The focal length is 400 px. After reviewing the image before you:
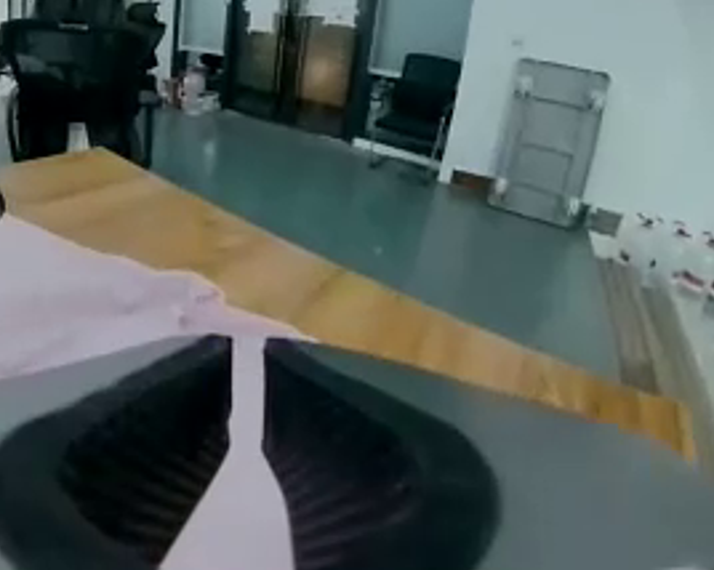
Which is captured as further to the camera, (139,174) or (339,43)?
(339,43)

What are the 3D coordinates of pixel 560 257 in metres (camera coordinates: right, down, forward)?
(1.305, -0.120, 2.623)

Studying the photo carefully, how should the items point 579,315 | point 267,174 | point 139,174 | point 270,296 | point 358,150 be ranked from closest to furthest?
point 270,296 → point 139,174 → point 579,315 → point 267,174 → point 358,150

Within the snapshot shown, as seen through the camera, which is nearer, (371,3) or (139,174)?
(139,174)

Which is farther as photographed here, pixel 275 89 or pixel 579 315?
pixel 275 89

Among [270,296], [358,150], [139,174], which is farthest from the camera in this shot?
[358,150]

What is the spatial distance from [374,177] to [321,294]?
285.0 cm

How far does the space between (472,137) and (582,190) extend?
0.899 metres

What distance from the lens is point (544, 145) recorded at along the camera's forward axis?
9.210 ft

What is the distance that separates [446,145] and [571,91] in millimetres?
1031

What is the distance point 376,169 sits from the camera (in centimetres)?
335.6

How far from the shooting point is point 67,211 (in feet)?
1.546

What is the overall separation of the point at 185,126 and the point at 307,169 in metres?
1.460

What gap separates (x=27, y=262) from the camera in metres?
0.346

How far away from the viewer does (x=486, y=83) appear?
284.0cm

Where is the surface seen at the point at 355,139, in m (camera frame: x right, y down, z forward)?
(0.024, -1.375, 3.762)

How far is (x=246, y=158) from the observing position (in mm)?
3079

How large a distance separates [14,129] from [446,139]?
298.5 cm

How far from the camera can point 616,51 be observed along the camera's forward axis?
2.408 metres

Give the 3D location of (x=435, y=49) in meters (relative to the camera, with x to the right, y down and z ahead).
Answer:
(0.779, -1.963, 3.144)

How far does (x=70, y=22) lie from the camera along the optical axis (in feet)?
2.775

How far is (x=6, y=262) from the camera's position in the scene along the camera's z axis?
1.094 ft

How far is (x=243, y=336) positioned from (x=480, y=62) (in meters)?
3.123
